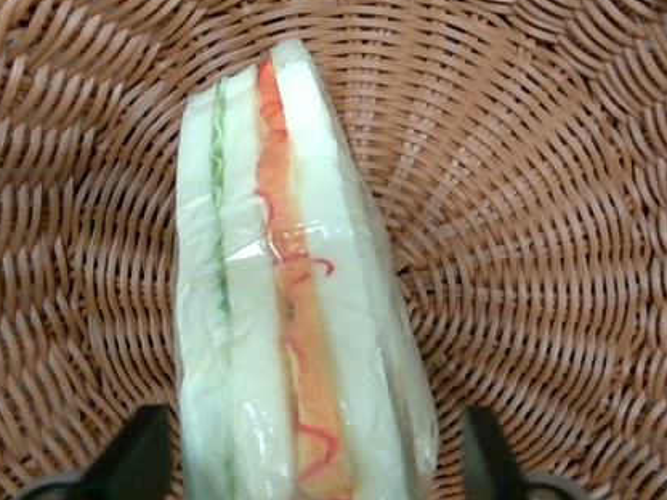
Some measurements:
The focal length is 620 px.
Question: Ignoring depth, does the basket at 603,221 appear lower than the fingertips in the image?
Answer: No.

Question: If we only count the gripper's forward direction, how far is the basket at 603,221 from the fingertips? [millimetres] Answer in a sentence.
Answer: The basket at 603,221 lies ahead of the gripper tips, along the gripper axis, by 68 millimetres.

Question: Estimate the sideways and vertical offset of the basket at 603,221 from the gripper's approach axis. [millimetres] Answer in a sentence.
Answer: Aligning the claw with the basket at 603,221 in gripper coordinates takes 98 millimetres to the right and 44 millimetres up.

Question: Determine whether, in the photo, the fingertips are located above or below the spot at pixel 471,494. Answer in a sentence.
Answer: In the photo, the fingertips are above the spot at pixel 471,494.

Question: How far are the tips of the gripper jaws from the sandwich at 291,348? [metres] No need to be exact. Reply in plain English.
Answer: Straight-line range from the fingertips to the sandwich at 291,348: 0.04 metres.

